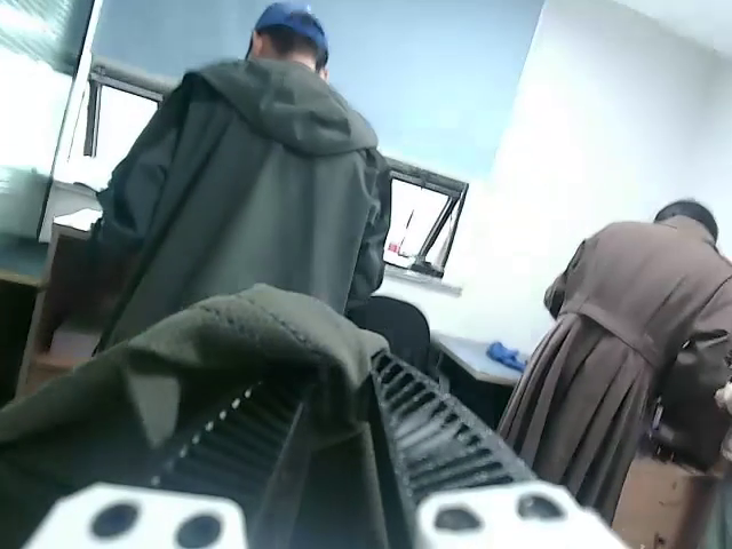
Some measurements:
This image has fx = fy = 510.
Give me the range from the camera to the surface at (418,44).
248 cm
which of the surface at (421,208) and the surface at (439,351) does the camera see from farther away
The surface at (421,208)
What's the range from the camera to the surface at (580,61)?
269 cm
